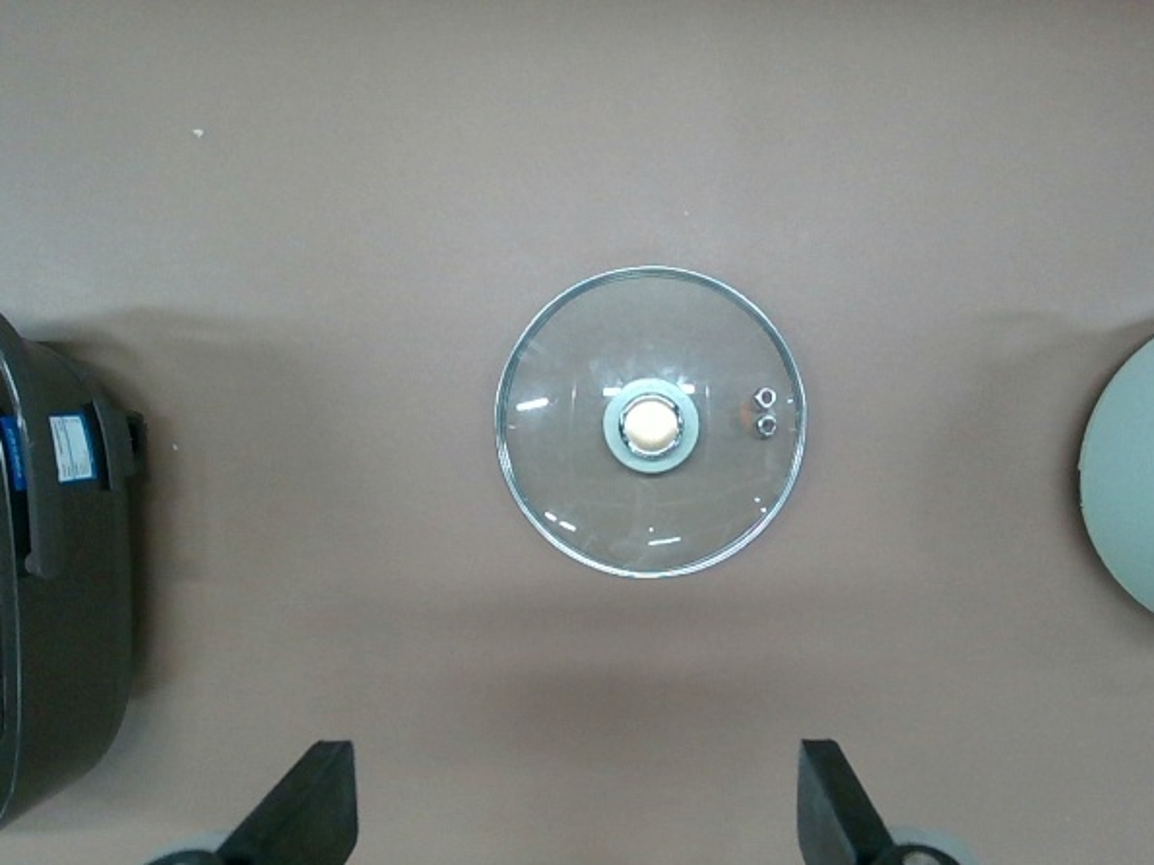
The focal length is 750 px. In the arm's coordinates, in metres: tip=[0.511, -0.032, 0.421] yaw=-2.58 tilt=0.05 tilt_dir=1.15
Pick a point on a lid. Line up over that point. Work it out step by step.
Lid: at (652, 398)
Spot straight below the gripper: (634, 491)
Offset right in the picture ≈ 0.016 m
Offset up in the picture ≈ 0.072 m
Picture right, in the arm's axes = (cos(yaw), sin(yaw)) = (cos(-2.58), sin(-2.58)) = (-0.846, -0.533)
Picture up, in the arm's axes = (-sin(yaw), cos(yaw)) = (0.533, -0.846)
Move = offset right · picture right + offset up · picture up = 0.016 · (-0.846, -0.533) + 0.072 · (0.533, -0.846) = (0.025, -0.069) m
Goal = tip + move = (0.511, -0.032) + (0.025, -0.069) = (0.536, -0.101) m
Distance to move = √(0.025² + (-0.069)²) = 0.073 m
Lined up to begin with (within 0.02 m)? 0.073 ≥ 0.02, so no
